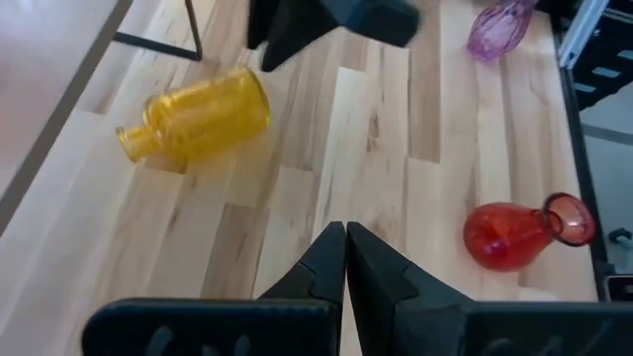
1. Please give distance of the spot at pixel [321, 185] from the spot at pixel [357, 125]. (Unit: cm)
about 8.6 cm
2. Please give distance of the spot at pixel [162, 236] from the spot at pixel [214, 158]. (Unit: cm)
about 8.8 cm
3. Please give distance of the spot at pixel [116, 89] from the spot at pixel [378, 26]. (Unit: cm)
about 29.2 cm
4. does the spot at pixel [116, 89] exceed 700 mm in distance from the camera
no
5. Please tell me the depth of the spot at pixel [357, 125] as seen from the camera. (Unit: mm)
about 364 mm
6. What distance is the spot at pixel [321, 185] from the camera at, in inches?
about 13.0 in
